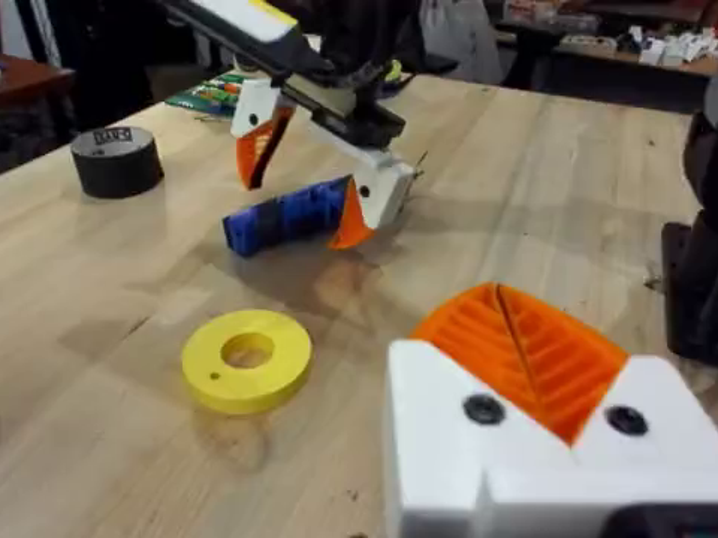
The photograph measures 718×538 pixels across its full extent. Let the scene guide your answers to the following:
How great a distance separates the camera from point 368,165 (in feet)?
1.448

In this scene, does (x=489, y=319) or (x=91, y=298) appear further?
(x=91, y=298)

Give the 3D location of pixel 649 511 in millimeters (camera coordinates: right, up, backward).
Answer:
(44, -37, -82)

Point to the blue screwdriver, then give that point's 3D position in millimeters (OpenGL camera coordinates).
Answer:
[281, 220], at (-72, 46, -511)

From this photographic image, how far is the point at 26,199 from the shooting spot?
588 mm

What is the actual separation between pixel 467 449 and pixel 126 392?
32.7cm

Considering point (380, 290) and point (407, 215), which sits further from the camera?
point (407, 215)

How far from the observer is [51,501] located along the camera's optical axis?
1.005 ft

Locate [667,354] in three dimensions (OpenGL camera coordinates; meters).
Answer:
(0.236, -0.066, -0.413)

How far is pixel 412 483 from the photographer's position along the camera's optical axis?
0.096 metres

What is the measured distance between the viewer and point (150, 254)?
0.508 meters

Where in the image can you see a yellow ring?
(246, 359)

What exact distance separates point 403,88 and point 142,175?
49.2 centimetres

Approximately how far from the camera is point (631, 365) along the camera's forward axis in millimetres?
127

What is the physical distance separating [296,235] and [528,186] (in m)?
0.287

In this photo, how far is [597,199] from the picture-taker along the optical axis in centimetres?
61.2

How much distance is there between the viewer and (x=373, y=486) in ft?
1.039

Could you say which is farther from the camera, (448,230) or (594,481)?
(448,230)

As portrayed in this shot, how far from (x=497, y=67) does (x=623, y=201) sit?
1.225 meters
